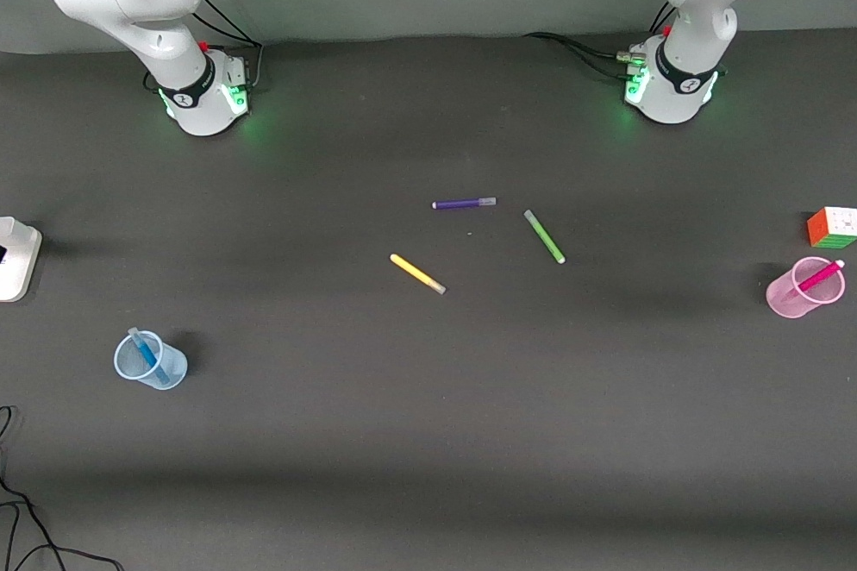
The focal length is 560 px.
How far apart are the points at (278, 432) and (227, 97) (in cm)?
72.6
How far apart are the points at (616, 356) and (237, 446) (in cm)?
71.9
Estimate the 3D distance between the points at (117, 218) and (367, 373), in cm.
64.6
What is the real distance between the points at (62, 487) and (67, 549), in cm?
10.6
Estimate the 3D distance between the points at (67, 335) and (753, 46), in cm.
161.4
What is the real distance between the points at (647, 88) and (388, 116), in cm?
55.6
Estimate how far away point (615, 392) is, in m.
1.030
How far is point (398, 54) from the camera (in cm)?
131.4
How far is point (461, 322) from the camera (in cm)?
109.2
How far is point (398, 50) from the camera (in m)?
1.316
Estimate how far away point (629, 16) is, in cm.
129.5
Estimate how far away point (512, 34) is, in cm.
133.7
